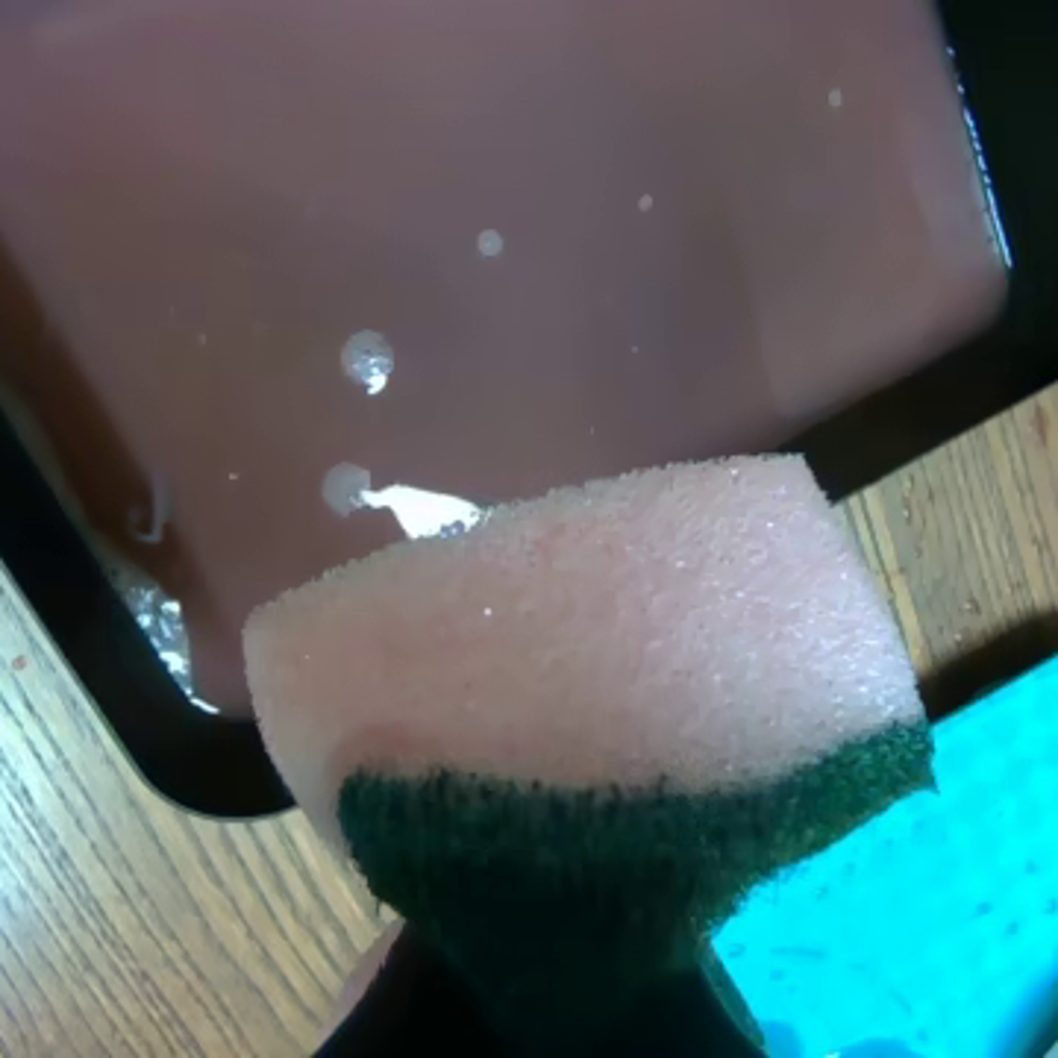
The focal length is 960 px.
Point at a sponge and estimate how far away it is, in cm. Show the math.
Pixel: (589, 700)
Edge pixels: (352, 857), (873, 585)
Size in pixels = sqrt((873 - 352)**2 + (857 - 585)**2) = 588 px
Physical size ~ 4.7 cm
Depth = focal length * physical size / size in pixels = 960 * 4.7 / 588 = 7.7 cm
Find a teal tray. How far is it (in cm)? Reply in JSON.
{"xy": [936, 941], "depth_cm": 31.5}
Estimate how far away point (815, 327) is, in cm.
25.9
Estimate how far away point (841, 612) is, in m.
0.078
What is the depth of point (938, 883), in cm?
31.0
